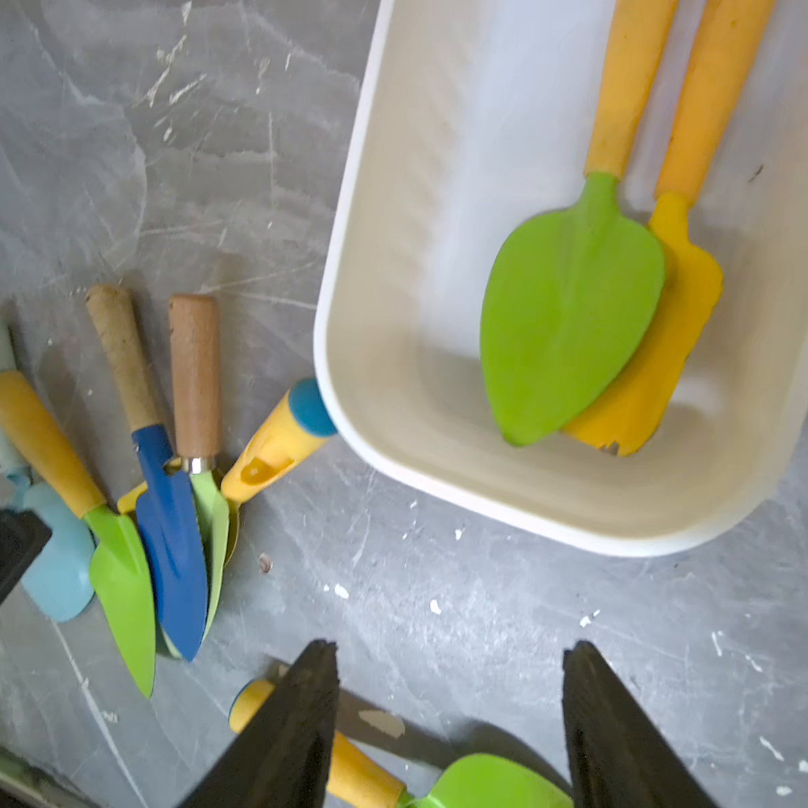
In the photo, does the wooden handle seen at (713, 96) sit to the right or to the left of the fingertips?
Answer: right
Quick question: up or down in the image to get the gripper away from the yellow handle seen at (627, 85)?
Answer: down
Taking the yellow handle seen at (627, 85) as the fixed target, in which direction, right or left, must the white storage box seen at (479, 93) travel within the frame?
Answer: right
